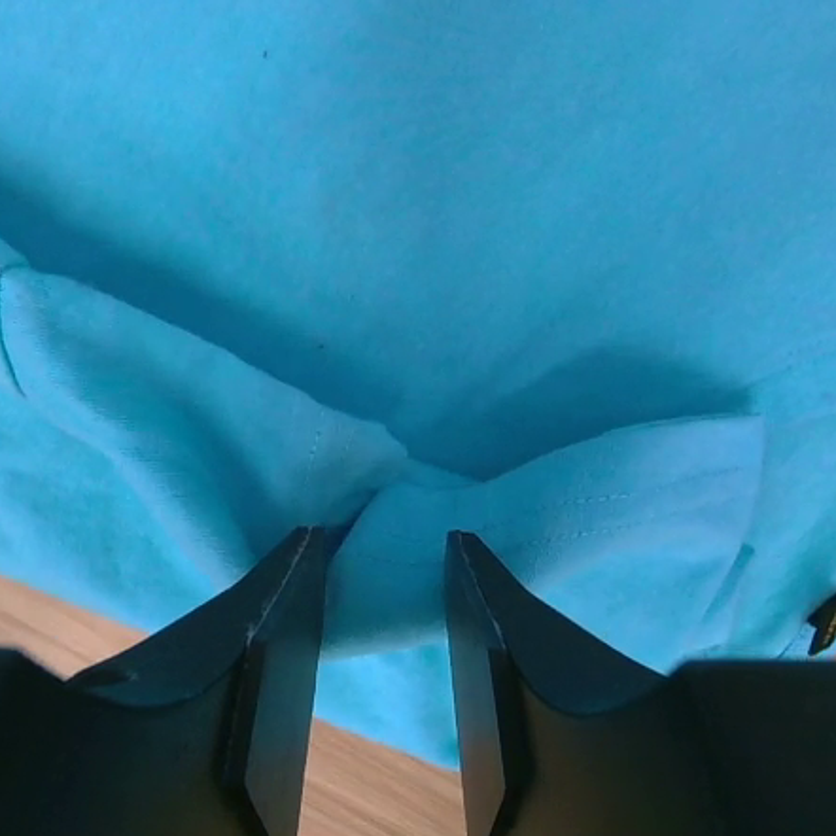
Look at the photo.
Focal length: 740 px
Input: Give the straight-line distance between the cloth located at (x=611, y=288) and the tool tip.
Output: 7.1 cm in a straight line.
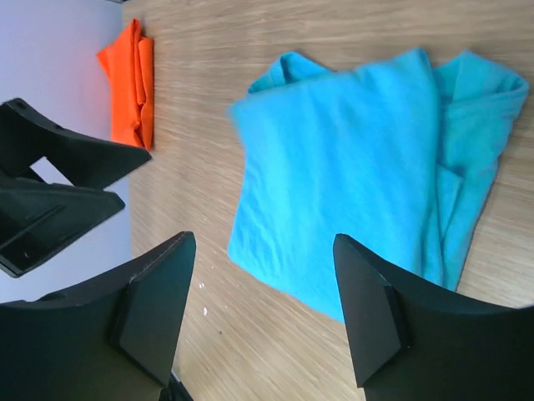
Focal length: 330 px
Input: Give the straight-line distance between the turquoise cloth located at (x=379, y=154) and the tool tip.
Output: 11.9 cm in a straight line.
